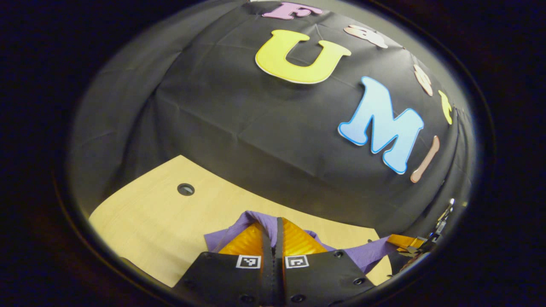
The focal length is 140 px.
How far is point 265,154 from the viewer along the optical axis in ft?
1.488

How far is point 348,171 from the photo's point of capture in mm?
429

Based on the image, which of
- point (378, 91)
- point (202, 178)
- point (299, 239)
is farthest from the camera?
point (202, 178)

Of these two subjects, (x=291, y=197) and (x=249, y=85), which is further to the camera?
(x=291, y=197)

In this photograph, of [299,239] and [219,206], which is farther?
[219,206]

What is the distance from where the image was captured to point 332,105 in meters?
0.353

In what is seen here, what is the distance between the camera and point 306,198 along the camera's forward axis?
0.503m

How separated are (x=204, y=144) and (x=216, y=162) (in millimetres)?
88

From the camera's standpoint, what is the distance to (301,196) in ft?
1.647

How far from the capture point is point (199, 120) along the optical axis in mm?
431

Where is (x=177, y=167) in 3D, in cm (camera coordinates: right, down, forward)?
(-36.7, 4.7, 43.1)

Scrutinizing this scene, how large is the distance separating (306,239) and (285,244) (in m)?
0.018

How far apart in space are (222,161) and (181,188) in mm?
188

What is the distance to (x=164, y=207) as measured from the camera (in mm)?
258

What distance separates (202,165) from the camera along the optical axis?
0.504 m

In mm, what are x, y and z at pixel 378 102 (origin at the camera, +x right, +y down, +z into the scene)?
(337, -196, 309)

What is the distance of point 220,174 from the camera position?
1.655 ft

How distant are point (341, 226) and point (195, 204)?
0.644m

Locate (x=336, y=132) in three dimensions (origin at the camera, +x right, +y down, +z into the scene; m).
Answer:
(0.199, -0.085, 0.390)

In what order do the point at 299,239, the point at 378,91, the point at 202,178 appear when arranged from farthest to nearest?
the point at 202,178 > the point at 378,91 > the point at 299,239

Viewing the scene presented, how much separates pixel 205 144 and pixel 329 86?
0.476 metres

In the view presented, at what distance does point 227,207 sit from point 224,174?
16.1 centimetres

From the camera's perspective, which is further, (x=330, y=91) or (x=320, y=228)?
(x=320, y=228)
